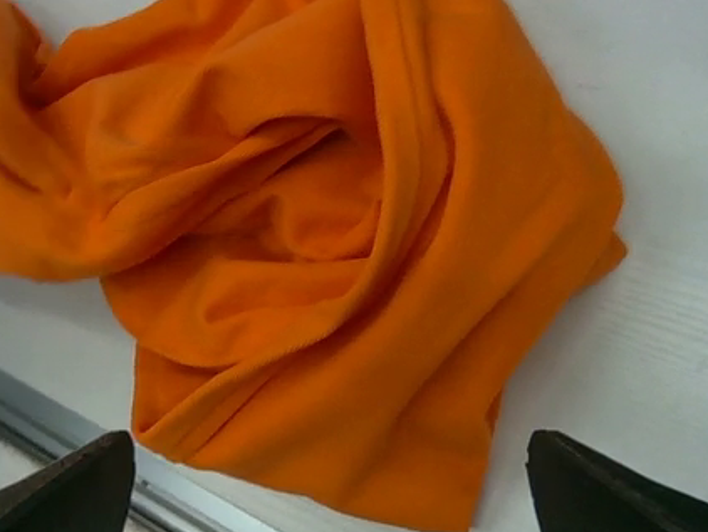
The trousers at (x=327, y=239): still ahead of the fingertips after they advance 10 centimetres in the direction they face? Answer yes or no.
=> Yes
